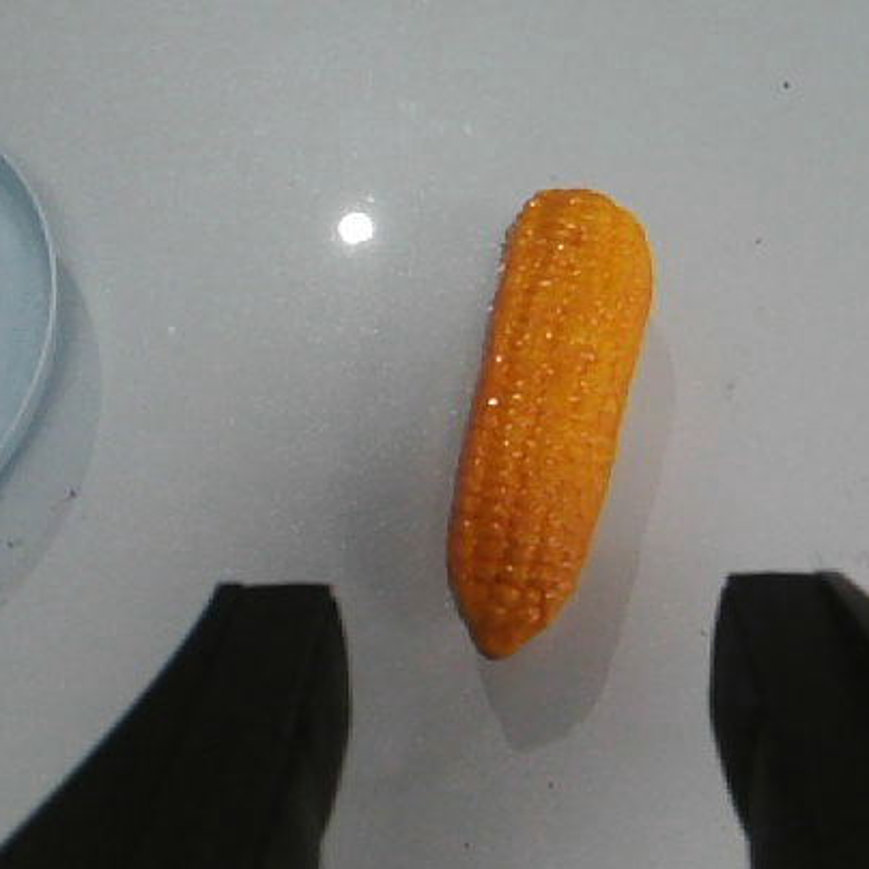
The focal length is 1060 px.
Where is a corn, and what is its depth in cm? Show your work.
Pixel: (571, 304)
Endpoints: (497, 656), (595, 191)
Size in pixels = sqrt((595 - 497)**2 + (656 - 191)**2) = 475 px
True size ~ 13.3 cm
Distance = focal length * true size / size in pixels = 1060 * 13.3 / 475 = 29.7 cm
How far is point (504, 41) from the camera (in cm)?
38.3
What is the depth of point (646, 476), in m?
0.32
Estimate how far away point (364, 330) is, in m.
0.34
